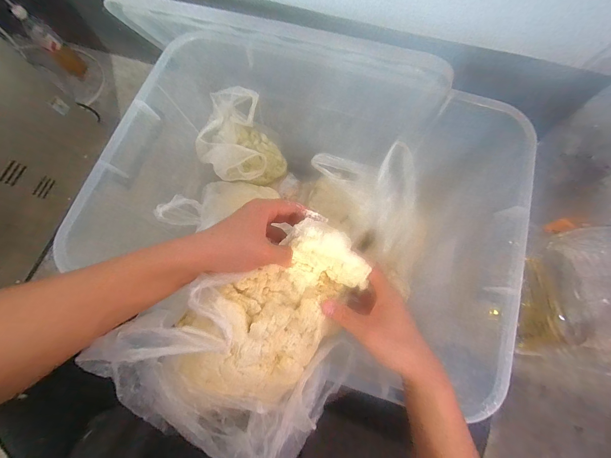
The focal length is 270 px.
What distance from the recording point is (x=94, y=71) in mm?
1001

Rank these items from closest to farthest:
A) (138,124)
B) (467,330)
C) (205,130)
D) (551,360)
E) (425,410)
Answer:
(425,410)
(467,330)
(138,124)
(205,130)
(551,360)

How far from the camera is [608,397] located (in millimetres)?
659

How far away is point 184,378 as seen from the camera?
0.275 metres

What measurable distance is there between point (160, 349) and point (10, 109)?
0.763 m

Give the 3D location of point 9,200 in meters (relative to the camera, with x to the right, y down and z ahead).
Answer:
(-0.721, -0.069, 0.651)

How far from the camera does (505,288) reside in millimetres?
385

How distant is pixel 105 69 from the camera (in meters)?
1.011

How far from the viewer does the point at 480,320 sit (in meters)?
0.406

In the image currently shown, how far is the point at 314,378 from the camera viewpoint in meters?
0.341

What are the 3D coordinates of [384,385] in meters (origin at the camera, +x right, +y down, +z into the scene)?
(0.109, 0.215, 0.367)

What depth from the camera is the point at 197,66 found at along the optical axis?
55.3cm

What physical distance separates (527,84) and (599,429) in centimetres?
84.8

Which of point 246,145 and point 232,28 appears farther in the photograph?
point 246,145

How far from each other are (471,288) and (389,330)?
23.4cm

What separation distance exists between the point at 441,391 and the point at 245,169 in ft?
2.034

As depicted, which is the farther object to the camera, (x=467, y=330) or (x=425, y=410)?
(x=467, y=330)

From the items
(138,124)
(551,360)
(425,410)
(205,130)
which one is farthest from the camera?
(551,360)

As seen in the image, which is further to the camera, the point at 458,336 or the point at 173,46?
the point at 173,46

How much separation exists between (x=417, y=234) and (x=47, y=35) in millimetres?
1322

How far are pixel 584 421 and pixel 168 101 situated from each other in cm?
120.4

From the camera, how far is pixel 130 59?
3.523 feet

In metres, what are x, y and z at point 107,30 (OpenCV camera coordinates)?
(-0.748, -0.748, 1.008)
